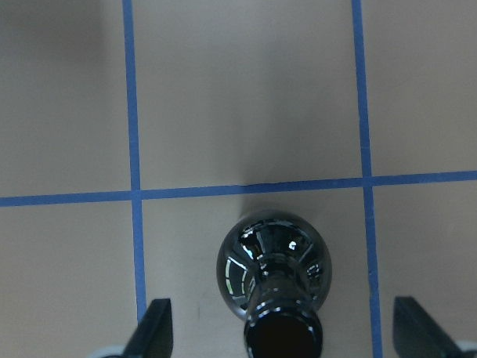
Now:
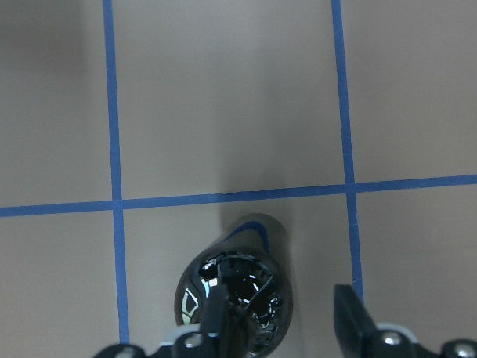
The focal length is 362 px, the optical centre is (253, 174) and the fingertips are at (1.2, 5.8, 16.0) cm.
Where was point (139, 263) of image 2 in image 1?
[158, 253]
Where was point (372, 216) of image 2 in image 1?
[389, 210]
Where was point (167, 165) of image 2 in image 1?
[185, 156]
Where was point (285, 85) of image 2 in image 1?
[303, 78]
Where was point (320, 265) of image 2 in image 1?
[337, 257]
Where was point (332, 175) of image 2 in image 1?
[350, 168]
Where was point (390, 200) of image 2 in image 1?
[407, 194]
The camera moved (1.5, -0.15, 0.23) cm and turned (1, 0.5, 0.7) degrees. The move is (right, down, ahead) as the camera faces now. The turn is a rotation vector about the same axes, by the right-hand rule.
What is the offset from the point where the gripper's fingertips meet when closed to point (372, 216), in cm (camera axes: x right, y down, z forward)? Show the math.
Same point in image 1: (389, 210)
Lens distortion: small
Without the rotation = (389, 210) rotated by (-1, -0.5, -0.7) degrees = (386, 215)
Parallax in x = 386 - 372 = 14 px
Pixels from centre = 386 - 253 = 133 px
Depth = (focal length * move right - pixels from centre * move ahead) / parallax = (362 * 1.5 - 133 * 0.23) / 14 = (543 - 30.59) / 14 = 512.41 / 14 = 36.6 cm
Right of the camera = (x - centre x) * depth / focal length = (372 - 253) * 36.6 / 362 = 12.0 cm
Down from the camera = (y - centre y) * depth / focal length = (216 - 174) * 36.6 / 362 = 4.2 cm
From the fingertips = (right, down, depth) - fingertips = (12.0, 4.2, 36.6) - (1.2, 5.8, 16.0) = (10.8, -1.6, 20.6) cm
Between the fingers? no
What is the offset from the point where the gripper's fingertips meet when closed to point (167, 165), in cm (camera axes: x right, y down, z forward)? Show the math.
Same point in image 1: (185, 156)
Lens distortion: small
Without the rotation = (185, 156) rotated by (-1, -0.5, -0.7) degrees = (182, 163)
Parallax in x = 182 - 167 = 15 px
Pixels from centre = 182 - 253 = -71 px
Depth = (focal length * move right - pixels from centre * move ahead) / parallax = (362 * 1.5 - (-71) * 0.23) / 15 = (543 - (-16.33)) / 15 = 559.33 / 15 = 37.3 cm
Right of the camera = (x - centre x) * depth / focal length = (167 - 253) * 37.3 / 362 = -8.9 cm
Down from the camera = (y - centre y) * depth / focal length = (165 - 174) * 37.3 / 362 = -0.9 cm
From the fingertips = (right, down, depth) - fingertips = (-8.9, -0.9, 37.3) - (1.2, 5.8, 16.0) = (-10.1, -6.7, 21.3) cm
Between the fingers? no
